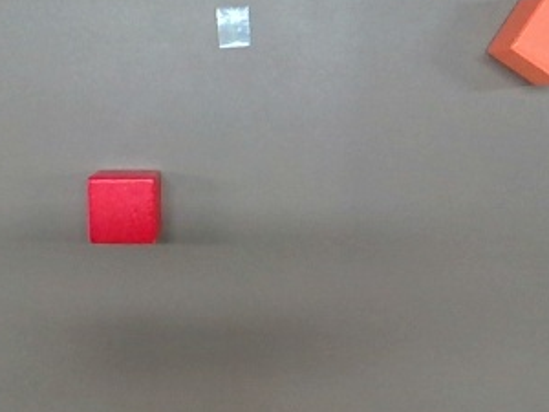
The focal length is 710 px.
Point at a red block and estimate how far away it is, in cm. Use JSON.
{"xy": [125, 207], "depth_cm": 51.5}
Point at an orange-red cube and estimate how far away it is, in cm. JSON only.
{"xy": [544, 39], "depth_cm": 49.7}
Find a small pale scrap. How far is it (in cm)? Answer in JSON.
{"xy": [235, 26], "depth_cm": 54.1}
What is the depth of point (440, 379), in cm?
58.9
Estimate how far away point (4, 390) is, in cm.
58.9
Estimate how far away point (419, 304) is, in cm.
57.8
